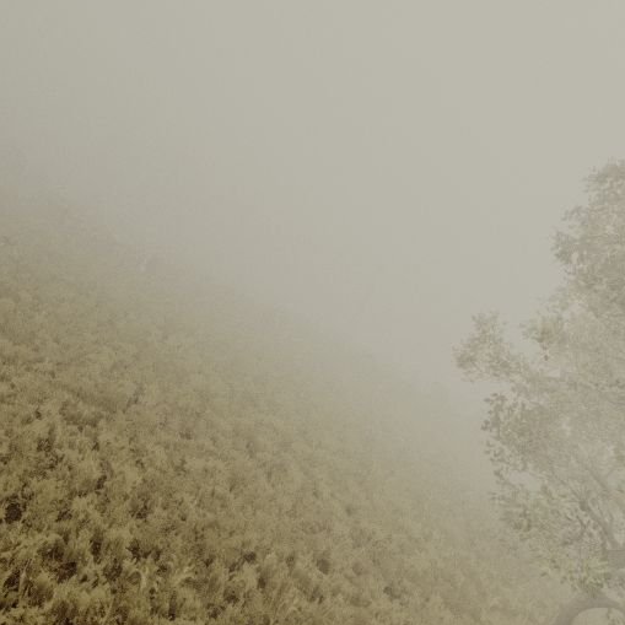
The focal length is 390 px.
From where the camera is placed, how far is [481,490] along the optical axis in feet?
57.4

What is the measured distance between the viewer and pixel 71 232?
92.3ft

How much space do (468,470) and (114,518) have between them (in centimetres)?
1844

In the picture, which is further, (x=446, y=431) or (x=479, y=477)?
(x=446, y=431)

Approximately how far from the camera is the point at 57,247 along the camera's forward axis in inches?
838

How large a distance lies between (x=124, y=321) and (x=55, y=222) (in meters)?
20.5

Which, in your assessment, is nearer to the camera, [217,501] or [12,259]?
[217,501]

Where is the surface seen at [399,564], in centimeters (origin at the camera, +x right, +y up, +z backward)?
(200, -588, -943)

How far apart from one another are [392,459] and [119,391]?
1078 centimetres

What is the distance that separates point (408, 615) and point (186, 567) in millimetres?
4586

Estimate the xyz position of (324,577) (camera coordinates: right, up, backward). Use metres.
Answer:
(0.20, -4.89, -7.39)

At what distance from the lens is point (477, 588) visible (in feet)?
32.3

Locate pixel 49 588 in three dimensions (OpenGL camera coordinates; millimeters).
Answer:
(-3214, -3369, -4710)

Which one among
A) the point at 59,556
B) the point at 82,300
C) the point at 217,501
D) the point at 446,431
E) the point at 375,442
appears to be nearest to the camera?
the point at 59,556

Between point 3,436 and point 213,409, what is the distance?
5.87 metres

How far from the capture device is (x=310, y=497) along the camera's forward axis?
9172mm

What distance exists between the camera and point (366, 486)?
12.6 m

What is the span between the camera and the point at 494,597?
30.3ft

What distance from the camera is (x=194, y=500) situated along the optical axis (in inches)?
312

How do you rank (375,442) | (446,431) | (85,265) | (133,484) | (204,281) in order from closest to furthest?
(133,484), (375,442), (85,265), (446,431), (204,281)

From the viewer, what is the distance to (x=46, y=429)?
708cm

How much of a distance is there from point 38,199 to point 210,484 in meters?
34.4

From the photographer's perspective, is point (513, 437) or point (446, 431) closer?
point (513, 437)
